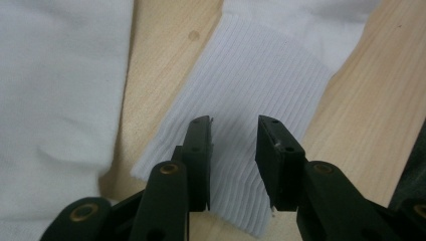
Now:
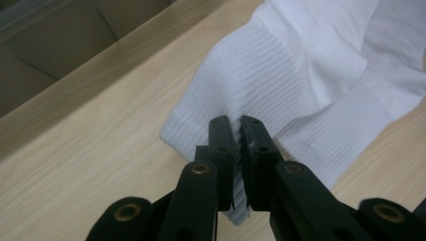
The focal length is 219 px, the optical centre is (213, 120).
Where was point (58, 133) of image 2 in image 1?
out of view
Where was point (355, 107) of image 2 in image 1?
[274, 69]
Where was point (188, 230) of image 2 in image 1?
on the gripper
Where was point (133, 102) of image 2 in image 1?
out of view
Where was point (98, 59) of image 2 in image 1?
out of view
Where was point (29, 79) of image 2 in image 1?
out of view
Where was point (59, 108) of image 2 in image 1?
out of view
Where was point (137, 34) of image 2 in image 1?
out of view
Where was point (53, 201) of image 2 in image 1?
out of view
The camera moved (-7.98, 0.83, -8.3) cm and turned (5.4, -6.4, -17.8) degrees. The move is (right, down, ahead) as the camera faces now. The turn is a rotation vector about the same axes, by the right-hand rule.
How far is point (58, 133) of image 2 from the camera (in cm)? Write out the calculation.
Same point in image 1: out of view, so can't triangulate
Depth by eye ≈ 17.7 cm
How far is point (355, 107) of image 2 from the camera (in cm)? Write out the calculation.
Same point in image 1: (274, 69)
Lens distortion: small
Without the rotation = (274, 69) rotated by (-5.4, 6.4, 17.8) degrees = (310, 114)
Parallax in x = 310 − 355 = -45 px
Pixels from centre = 310 − 213 = 97 px
Depth = (focal length × move right − pixels from centre × move ahead) / parallax = (219 × (-7.98) − 97 × (-8.3)) / (-45) = (-1747.62 − (-805.1)) / (-45) = -942.52 / (-45) = 20.9 cm
